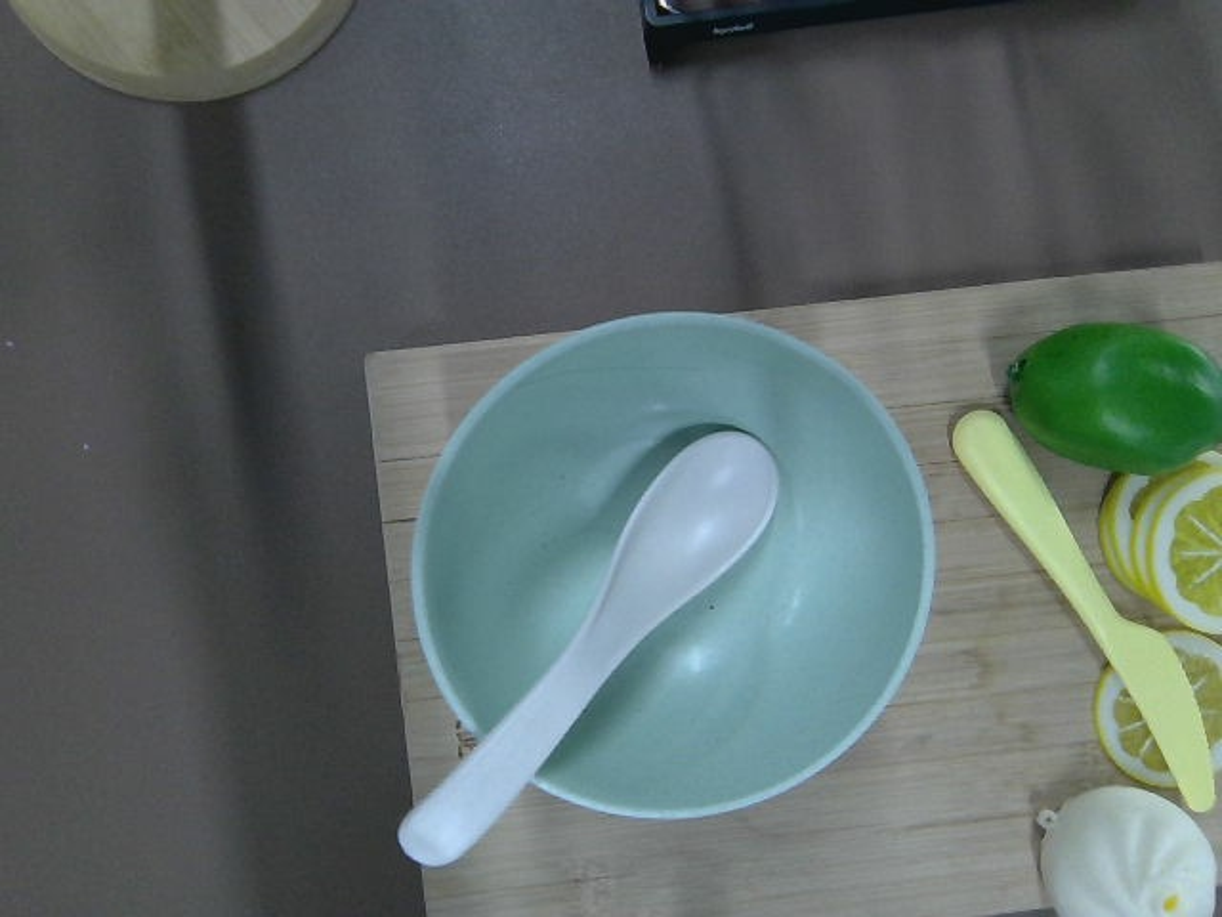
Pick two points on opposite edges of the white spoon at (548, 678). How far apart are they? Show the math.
Actual size: about 14.7 cm
Opposite edges: (399, 838), (764, 447)
Size in pixels = sqrt((764 - 399)^2 + (838 - 447)^2) = 535 px
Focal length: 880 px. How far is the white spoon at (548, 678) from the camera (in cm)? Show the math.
Distance = focal length * actual size / size in pixels = 880 * 14.7 / 535 = 24.2 cm
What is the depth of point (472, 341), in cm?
34.3
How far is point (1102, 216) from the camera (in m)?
0.35
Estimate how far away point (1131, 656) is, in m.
0.33
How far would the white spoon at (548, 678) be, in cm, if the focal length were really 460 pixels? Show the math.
Distance = focal length * actual size / size in pixels = 460 * 14.7 / 535 = 12.6 cm
